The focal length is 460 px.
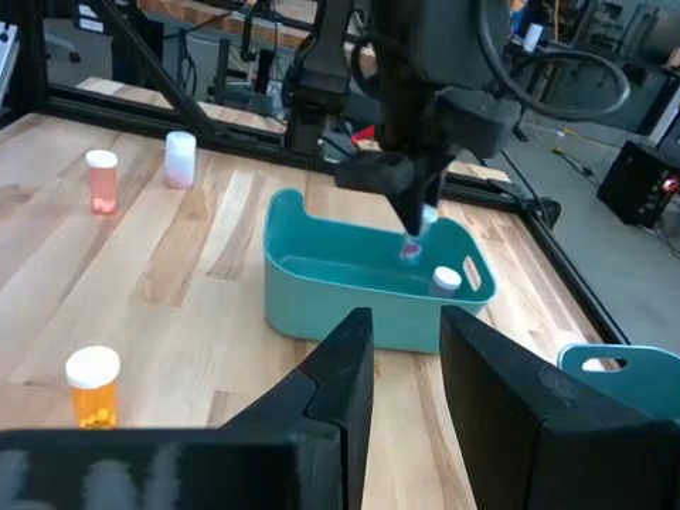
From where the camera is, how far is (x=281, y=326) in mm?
387

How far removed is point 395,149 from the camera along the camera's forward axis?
36.5 cm

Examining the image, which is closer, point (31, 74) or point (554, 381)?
point (554, 381)

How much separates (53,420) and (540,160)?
3.940m

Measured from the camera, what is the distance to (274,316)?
38.6cm

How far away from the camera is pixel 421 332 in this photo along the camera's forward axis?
387mm

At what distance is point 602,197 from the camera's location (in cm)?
320.4

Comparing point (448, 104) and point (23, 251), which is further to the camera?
point (23, 251)

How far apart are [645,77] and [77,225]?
518.5 centimetres

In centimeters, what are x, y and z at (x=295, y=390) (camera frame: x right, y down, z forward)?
(-0.6, 2.0, 6.8)

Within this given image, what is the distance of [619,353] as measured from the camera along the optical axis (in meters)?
0.358

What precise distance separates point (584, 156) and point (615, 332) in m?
4.129

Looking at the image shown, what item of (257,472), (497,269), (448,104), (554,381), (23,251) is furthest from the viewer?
(497,269)

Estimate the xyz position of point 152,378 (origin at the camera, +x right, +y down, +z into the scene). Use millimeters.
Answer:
(-132, 87, 335)

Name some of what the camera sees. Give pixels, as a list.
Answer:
- bin [346, 303]

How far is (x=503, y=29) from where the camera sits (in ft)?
0.912

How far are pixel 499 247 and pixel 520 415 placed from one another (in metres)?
0.579

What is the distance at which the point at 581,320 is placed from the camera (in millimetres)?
507
